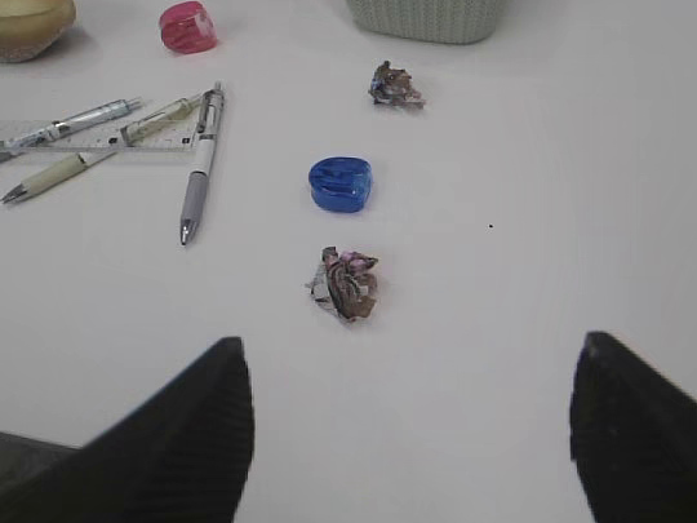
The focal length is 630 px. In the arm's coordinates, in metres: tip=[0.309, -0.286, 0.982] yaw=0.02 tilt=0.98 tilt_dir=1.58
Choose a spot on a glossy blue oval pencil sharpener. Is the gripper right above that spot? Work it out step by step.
Glossy blue oval pencil sharpener: at (340, 180)
Going straight down, the gripper lands at: (394, 513)
Offset right in the picture ≈ -0.036 m
Offset up in the picture ≈ 0.202 m
Picture right, in the arm's axes = (cos(yaw), sin(yaw)) = (cos(0.02), sin(0.02)) = (1.000, 0.020)
Picture up, in the arm's axes = (-sin(yaw), cos(yaw)) = (-0.020, 1.000)
Move = offset right · picture right + offset up · picture up = -0.036 · (1.000, 0.020) + 0.202 · (-0.020, 1.000) = (-0.040, 0.201) m
New position = tip + move = (0.309, -0.286) + (-0.040, 0.201) = (0.269, -0.085) m
Distance to move = √((-0.040)² + 0.201²) = 0.205 m
Lined up (within 0.02 m)? 0.205 ≥ 0.02, so no
